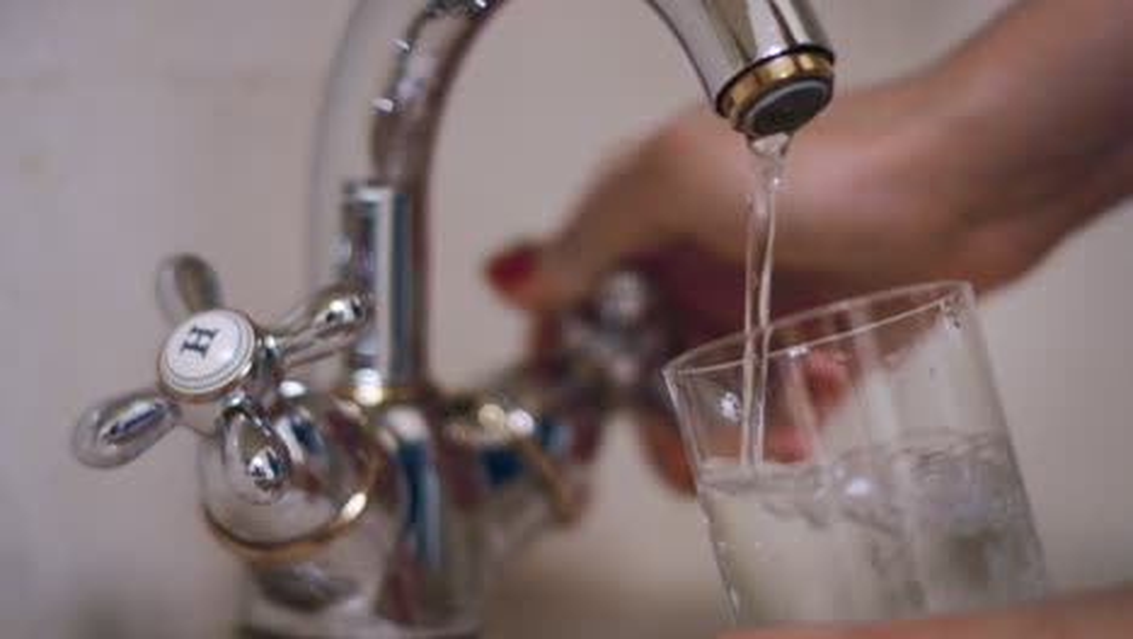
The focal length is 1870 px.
> Hey, how wide's the cross-shaped faucet handle at x=221, y=376? Answer in centimeters. Roughly is fine. Number only.
7
> distance the cross-shaped faucet handle at x=221, y=376 and the clear glass tumbler at x=860, y=463
Answer in centimeters. Roughly is fine. Number only.
15
> From the camera, how far is the cross-shaped faucet handle at x=221, y=376? Answer in centimeters. Roughly is fine. Number only.
39
> So how far away from us is the clear glass tumbler in this picture? Answer in centimeters. Roughly is fine. Number only.
44
